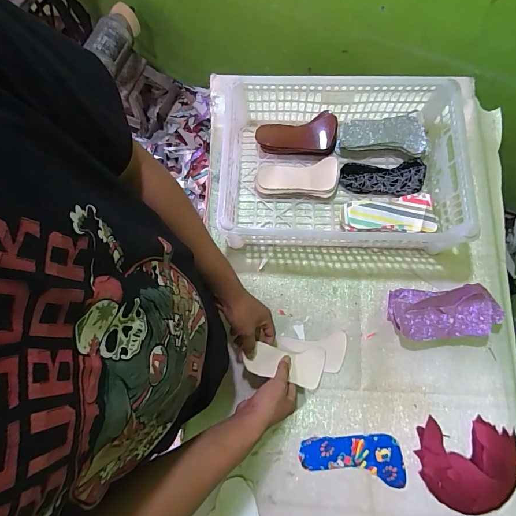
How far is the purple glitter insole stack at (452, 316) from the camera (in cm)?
64.7
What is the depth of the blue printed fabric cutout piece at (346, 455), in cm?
61.0
